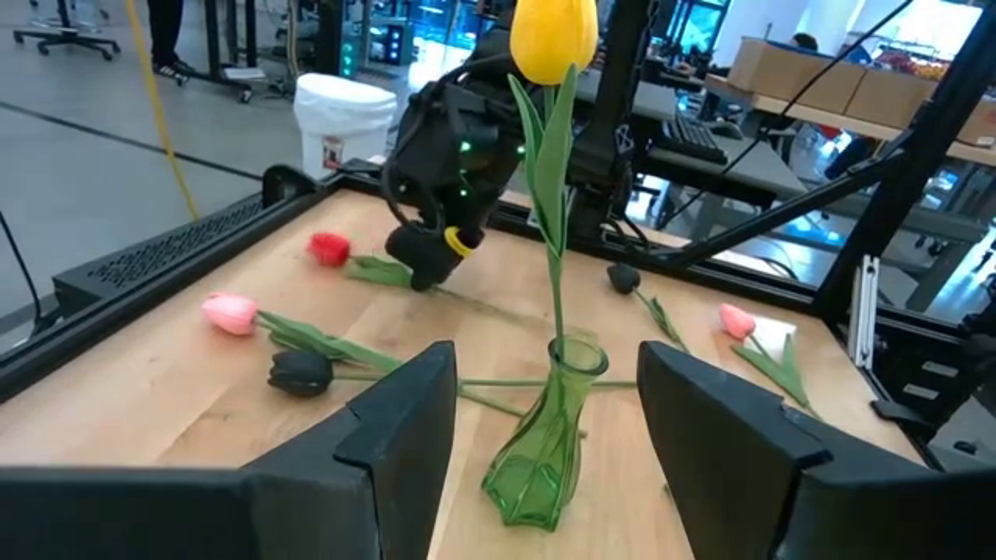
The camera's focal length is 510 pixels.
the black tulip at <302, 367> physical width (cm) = 4
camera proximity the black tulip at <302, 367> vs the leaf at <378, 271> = black tulip
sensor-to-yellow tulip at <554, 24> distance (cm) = 18
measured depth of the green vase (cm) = 33
